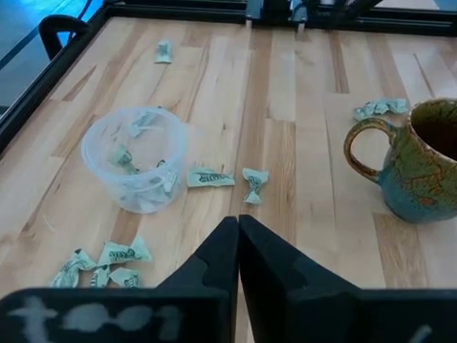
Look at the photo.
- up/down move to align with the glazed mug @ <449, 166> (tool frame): down: 2.6 cm
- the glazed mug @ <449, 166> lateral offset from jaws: right: 19.0 cm
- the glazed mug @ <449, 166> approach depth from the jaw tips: 15.1 cm
